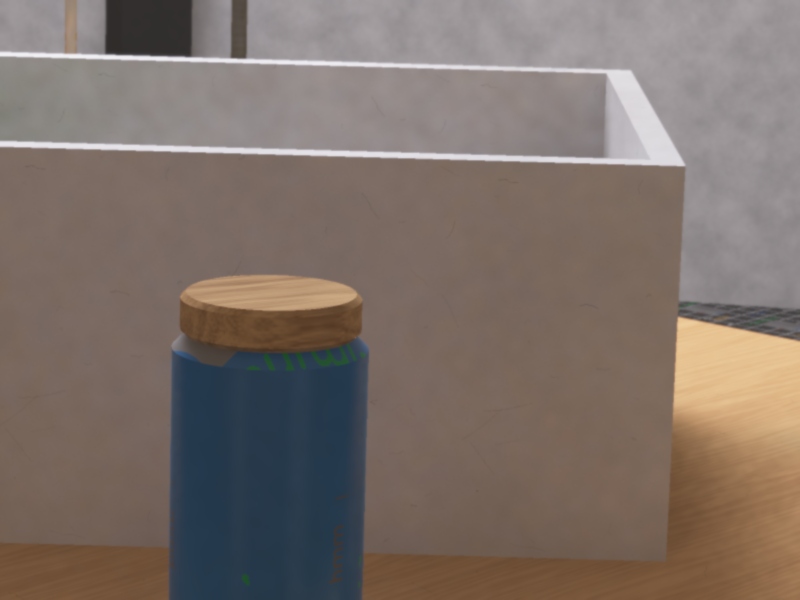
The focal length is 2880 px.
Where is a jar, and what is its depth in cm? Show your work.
Location: (268, 441)
Opposite edges: (170, 436), (366, 439)
Span in pixels = sqrt((366 - 170)^2 + (439 - 436)^2) = 196 px
Physical span: about 6.9 cm
Distance = focal length * physical span / span in pixels = 2880 * 6.9 / 196 = 101.4 cm
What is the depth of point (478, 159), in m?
1.187
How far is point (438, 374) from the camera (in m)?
1.205
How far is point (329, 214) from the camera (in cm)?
119.1
